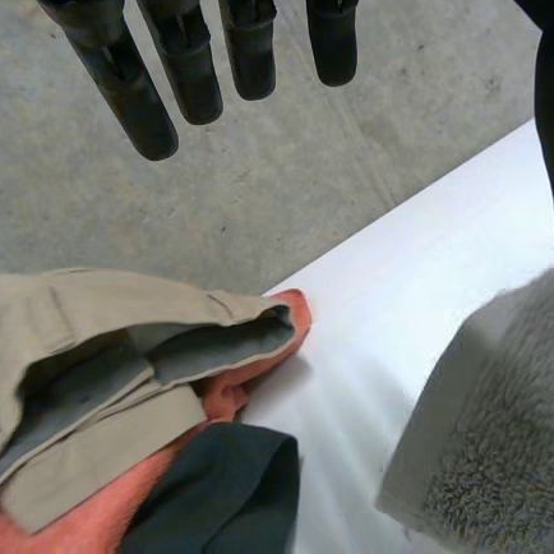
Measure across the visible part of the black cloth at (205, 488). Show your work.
Actual span: about 8.4 cm
Opposite edges: (153, 488), (298, 488)
Span in the image = 298 - 153 = 145 px
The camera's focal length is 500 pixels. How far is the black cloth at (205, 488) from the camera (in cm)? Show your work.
Depth = focal length * actual span / span in the image = 500 * 8.4 / 145 = 29.0 cm
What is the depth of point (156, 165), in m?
0.591
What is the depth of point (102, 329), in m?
0.289
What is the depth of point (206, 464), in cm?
29.6
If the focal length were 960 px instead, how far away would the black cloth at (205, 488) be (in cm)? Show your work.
Depth = focal length * actual span / span in the image = 960 * 8.4 / 145 = 55.6 cm
